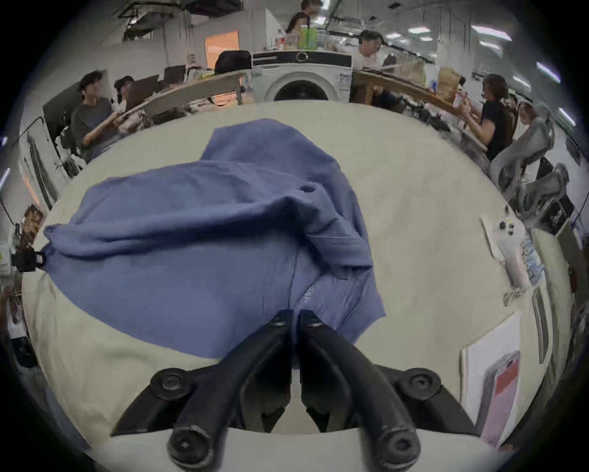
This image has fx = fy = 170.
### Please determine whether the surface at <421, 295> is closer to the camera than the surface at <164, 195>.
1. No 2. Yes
2

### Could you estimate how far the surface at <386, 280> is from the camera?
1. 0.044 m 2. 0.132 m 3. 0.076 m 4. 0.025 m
2

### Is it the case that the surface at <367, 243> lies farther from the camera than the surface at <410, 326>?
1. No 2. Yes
2

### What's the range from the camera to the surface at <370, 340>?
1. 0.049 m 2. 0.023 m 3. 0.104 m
3

